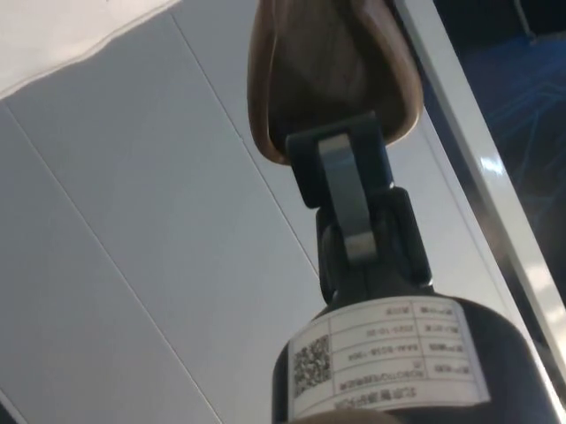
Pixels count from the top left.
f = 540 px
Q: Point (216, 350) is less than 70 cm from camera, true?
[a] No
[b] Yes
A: [a] No
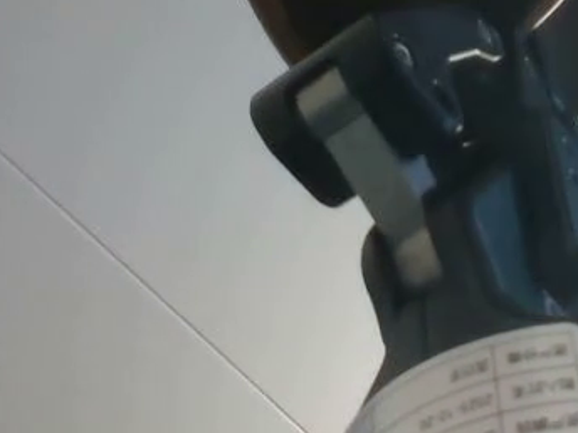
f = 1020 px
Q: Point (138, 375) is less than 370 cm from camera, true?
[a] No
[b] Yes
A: [b] Yes
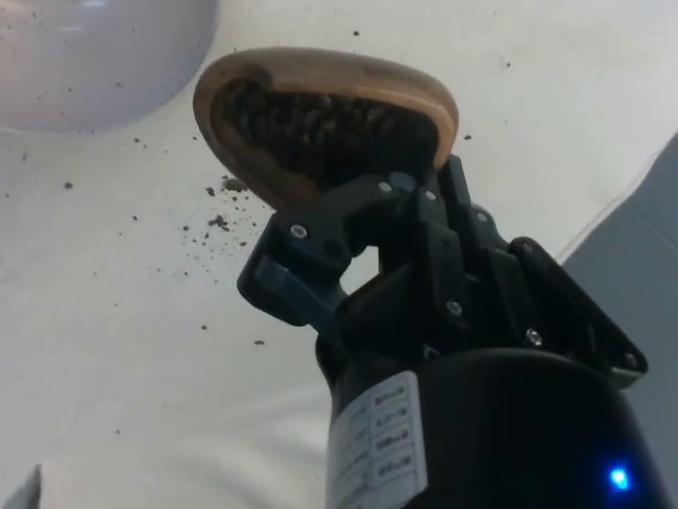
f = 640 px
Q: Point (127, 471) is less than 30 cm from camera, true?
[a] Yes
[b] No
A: [b] No
